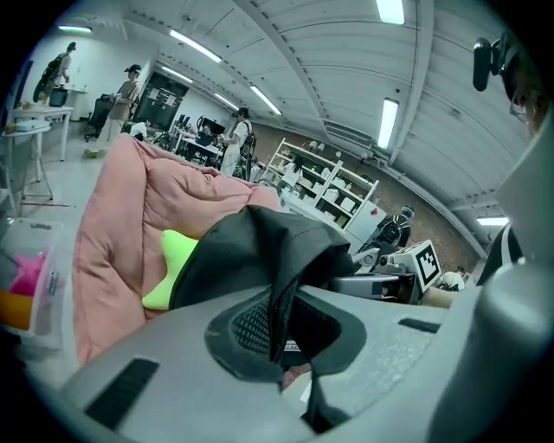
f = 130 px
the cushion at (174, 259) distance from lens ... 29 cm
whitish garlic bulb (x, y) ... no whitish garlic bulb in view
